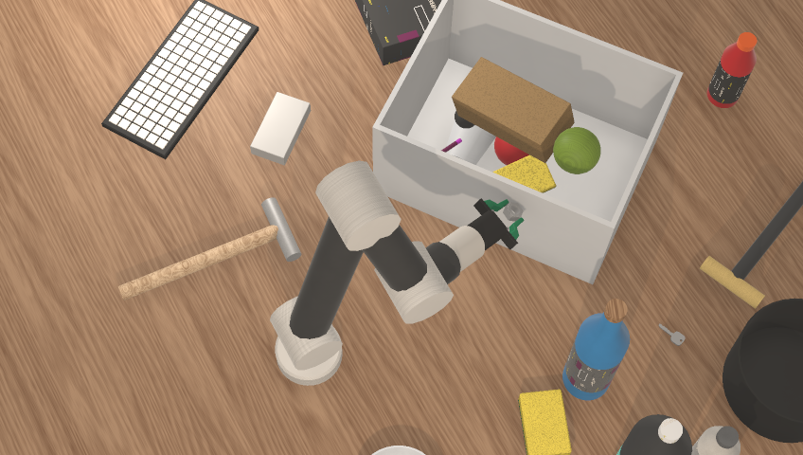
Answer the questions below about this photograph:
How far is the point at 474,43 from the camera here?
2291 millimetres

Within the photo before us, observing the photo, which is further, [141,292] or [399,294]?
[141,292]

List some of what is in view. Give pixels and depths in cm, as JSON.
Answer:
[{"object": "keyboard", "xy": [180, 78], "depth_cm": 233.4}, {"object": "bottle", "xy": [718, 442], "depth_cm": 192.6}]

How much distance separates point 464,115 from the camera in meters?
2.175

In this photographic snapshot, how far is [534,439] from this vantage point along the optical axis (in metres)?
2.057

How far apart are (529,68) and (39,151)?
2.786ft

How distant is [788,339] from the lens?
7.078ft

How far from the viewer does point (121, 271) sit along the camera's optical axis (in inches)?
86.41

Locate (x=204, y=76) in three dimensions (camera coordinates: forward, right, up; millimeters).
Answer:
(2336, -345, 264)

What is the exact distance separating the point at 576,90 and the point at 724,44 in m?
0.320

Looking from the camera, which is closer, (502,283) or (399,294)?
(399,294)

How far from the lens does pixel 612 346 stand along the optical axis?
192.4cm

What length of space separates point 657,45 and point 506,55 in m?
0.303

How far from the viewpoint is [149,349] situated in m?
2.139

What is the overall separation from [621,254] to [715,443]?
398 millimetres

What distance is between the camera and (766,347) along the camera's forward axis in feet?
7.059

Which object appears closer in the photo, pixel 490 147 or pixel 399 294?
pixel 399 294

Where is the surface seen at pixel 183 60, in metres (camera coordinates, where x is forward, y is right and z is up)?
(2.345, -0.383, 0.293)
